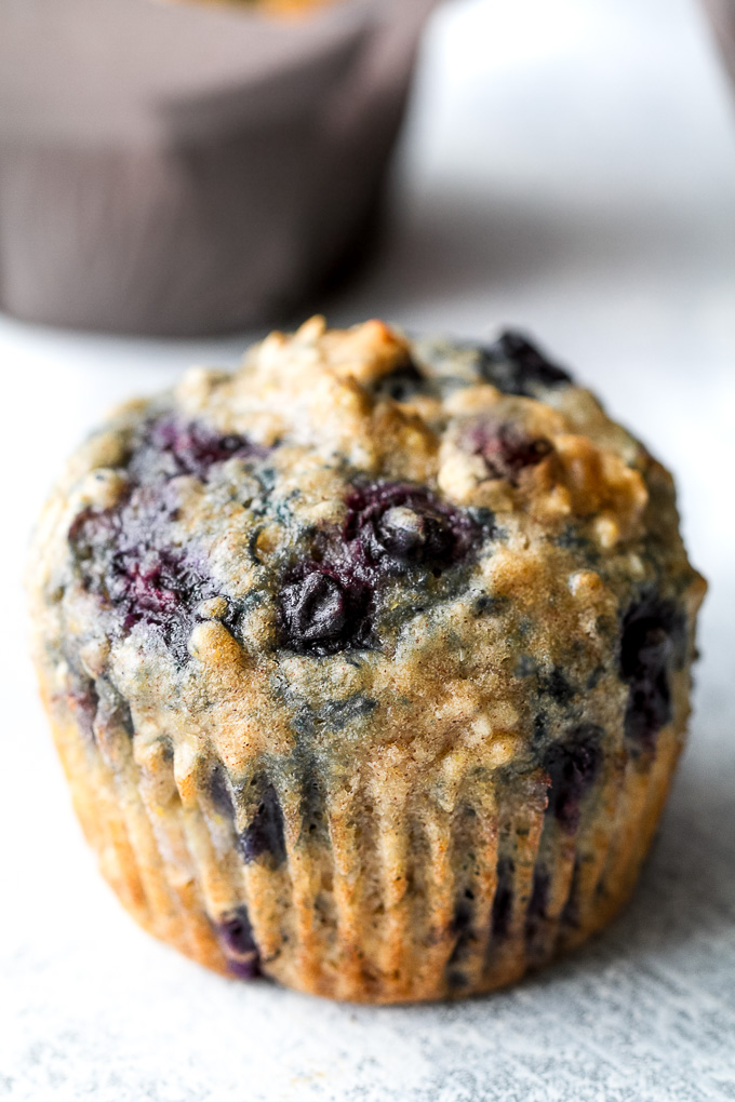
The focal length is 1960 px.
| true distance the blueberry muffin at <365, 660> to the muffin base at <369, 876> (mm) | 24 |
| range the spot at pixel <237, 900> to the spot at pixel <495, 818> (mm) | 30 |
| the muffin base at <369, 876> camera distance (mm) | 200 |
